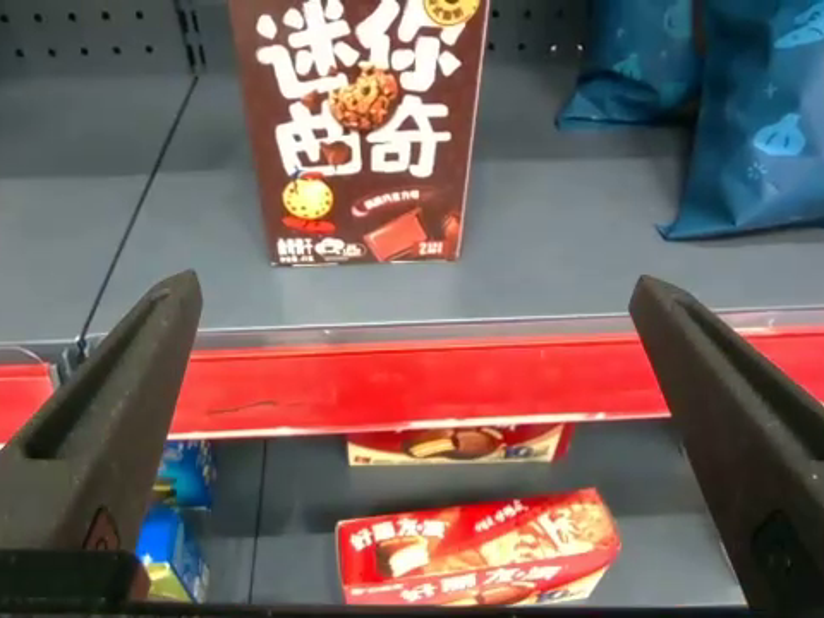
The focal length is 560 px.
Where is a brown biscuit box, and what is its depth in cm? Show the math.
Pixel: (356, 121)
Edges: (249, 133), (471, 133)
Size in the image = 471 - 249 = 222 px
Actual size ≈ 9.6 cm
Depth = focal length * actual size / size in the image = 560 * 9.6 / 222 = 24.2 cm
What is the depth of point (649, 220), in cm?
30.6
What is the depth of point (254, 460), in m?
0.65
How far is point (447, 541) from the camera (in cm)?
49.5
